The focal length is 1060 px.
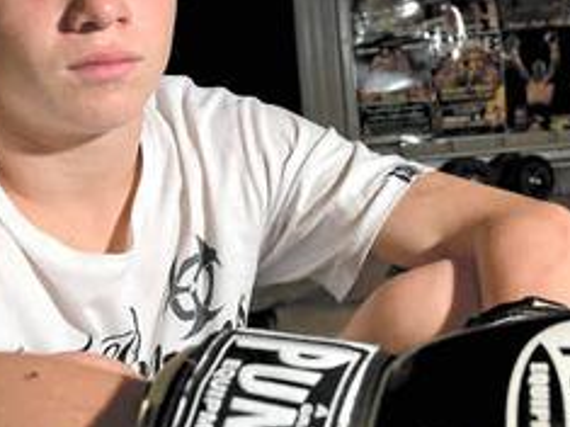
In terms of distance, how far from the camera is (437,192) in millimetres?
1053

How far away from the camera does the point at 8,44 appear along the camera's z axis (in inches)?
36.9

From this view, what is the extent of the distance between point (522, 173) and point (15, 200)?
8.81 ft

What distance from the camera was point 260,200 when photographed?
1.15 meters

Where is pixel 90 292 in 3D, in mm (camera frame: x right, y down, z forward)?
(-182, 74, 1020)

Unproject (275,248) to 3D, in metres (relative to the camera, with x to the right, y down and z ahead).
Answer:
(-0.01, 0.04, 1.22)

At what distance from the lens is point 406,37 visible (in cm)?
449

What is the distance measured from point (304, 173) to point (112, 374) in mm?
583

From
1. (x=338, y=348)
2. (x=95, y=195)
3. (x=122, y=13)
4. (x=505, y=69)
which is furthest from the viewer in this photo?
(x=505, y=69)

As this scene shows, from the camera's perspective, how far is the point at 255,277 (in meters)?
1.24

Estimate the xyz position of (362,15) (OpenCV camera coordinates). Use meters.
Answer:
(0.33, -0.84, 4.49)

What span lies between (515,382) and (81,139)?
0.60 metres

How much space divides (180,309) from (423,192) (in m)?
0.28

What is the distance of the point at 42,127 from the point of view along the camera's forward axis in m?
0.98

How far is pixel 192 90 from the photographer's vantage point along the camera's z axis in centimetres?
123

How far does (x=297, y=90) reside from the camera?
14.9 ft

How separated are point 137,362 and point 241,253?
6.3 inches

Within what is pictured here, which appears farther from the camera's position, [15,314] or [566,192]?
[566,192]

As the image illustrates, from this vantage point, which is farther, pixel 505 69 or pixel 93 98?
pixel 505 69

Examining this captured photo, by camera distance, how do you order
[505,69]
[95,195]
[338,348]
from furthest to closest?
[505,69] → [95,195] → [338,348]

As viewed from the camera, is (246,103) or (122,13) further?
(246,103)

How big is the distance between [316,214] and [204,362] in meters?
0.59

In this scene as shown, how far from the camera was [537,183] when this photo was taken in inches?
138
